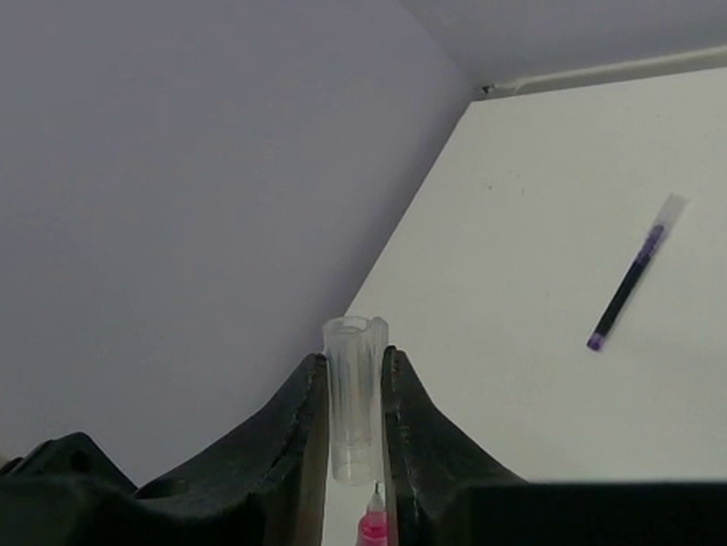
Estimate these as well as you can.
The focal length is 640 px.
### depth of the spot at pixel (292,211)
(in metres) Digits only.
0.737

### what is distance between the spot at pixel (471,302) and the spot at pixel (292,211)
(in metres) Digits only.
0.250

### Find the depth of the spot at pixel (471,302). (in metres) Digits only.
0.600

